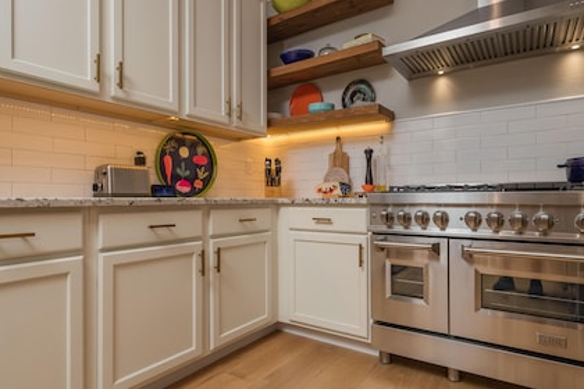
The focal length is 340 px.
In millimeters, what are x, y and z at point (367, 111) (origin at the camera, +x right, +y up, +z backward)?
(486, 522, -2145)

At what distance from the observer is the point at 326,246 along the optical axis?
1.99 metres

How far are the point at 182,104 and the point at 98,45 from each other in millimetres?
481

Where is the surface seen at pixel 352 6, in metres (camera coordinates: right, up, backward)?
(0.42, 1.28, -2.32)

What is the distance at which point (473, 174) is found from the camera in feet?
6.52

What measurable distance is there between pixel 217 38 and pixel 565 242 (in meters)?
2.09

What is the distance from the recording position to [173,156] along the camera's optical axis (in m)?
2.21

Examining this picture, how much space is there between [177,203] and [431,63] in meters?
1.63

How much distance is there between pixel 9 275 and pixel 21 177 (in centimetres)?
65

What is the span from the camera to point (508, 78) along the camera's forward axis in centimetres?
192

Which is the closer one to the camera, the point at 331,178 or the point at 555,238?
the point at 555,238

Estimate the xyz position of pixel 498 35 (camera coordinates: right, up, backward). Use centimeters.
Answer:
(103, 79, -165)

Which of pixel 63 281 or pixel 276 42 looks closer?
pixel 63 281

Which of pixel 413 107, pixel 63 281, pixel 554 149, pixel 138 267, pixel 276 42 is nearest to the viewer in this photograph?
pixel 63 281

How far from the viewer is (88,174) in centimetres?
181

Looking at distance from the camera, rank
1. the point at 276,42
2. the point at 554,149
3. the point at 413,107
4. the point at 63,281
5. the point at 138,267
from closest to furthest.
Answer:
1. the point at 63,281
2. the point at 138,267
3. the point at 554,149
4. the point at 413,107
5. the point at 276,42

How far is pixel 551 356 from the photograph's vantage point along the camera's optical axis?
134 cm

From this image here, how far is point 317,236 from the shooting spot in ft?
6.64

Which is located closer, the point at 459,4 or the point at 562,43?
the point at 562,43

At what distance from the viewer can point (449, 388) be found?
155 cm

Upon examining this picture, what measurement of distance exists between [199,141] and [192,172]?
23 cm

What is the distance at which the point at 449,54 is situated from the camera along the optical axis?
188 cm

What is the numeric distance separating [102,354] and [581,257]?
1.87 metres
